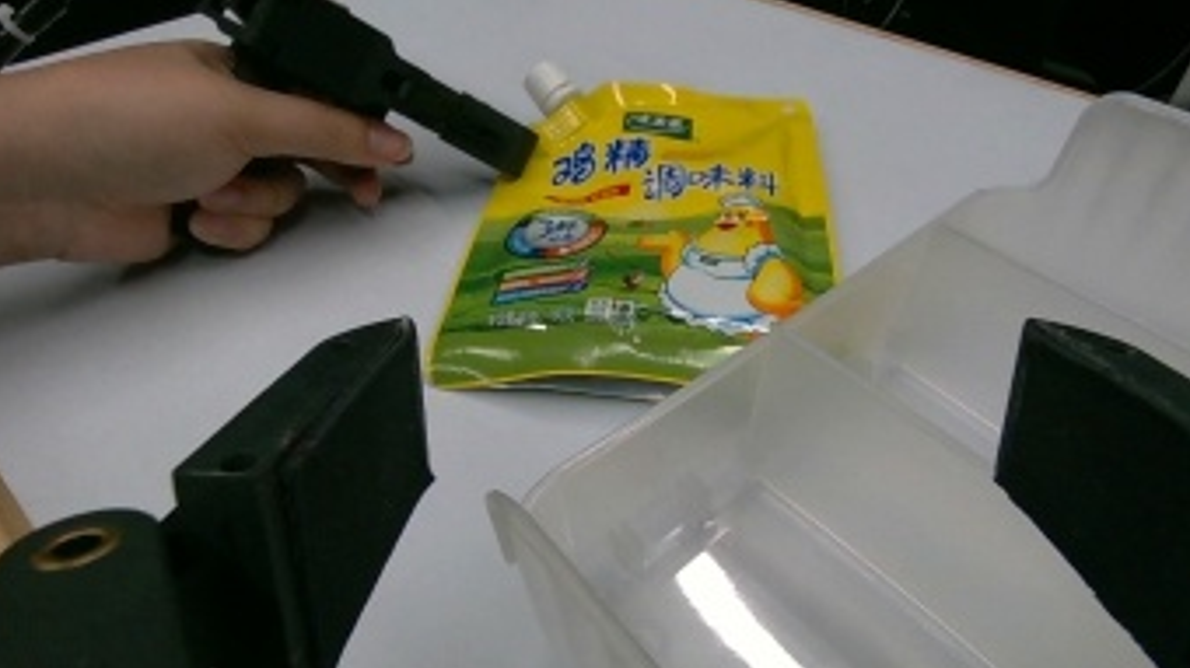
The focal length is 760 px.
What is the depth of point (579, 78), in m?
0.45
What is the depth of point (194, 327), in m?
0.29
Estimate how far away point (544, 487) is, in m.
0.17
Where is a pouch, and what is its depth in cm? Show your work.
Location: (638, 246)
Edges: (476, 226), (837, 271)
Span in the image = √((837 - 476)² + (271 - 226)²) = 364 px
Real span ≈ 15.4 cm
Depth = focal length × real span / span in the image = 760 × 15.4 / 364 = 32.2 cm
